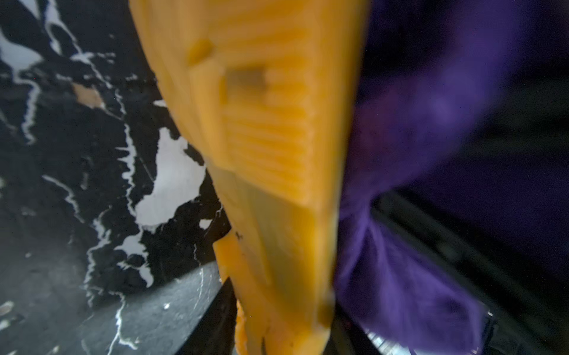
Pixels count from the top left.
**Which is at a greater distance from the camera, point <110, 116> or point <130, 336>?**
point <130, 336>

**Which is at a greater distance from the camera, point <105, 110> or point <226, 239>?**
point <226, 239>

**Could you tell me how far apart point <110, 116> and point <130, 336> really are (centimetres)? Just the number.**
9.4

